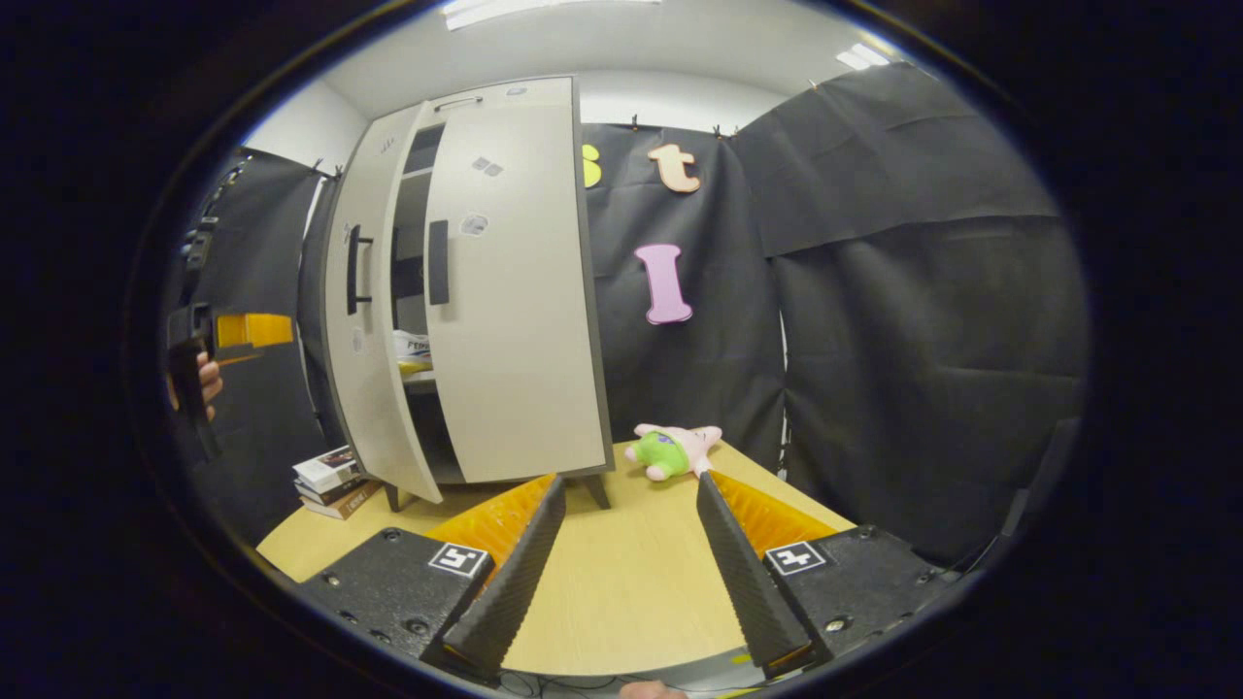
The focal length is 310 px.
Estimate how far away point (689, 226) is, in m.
1.020
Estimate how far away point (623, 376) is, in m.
1.037
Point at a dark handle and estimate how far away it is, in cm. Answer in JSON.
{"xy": [438, 231], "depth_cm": 35.2}
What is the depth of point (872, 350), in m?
0.705
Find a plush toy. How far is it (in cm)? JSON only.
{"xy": [671, 448], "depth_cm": 70.4}
